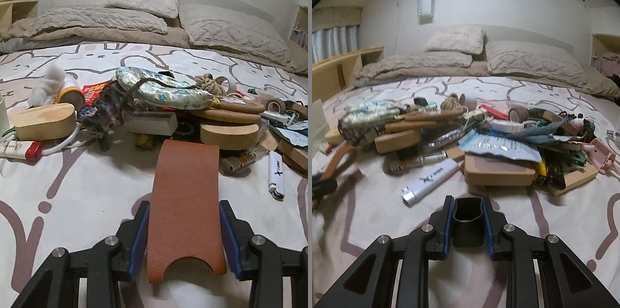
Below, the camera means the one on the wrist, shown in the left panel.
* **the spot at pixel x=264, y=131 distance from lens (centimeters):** 22.2
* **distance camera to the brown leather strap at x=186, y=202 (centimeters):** 10.9
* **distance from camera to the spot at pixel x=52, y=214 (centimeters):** 13.3
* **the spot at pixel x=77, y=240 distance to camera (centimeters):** 12.0
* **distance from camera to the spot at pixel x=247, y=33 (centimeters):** 72.6
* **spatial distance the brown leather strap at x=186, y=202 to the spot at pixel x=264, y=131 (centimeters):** 18.4
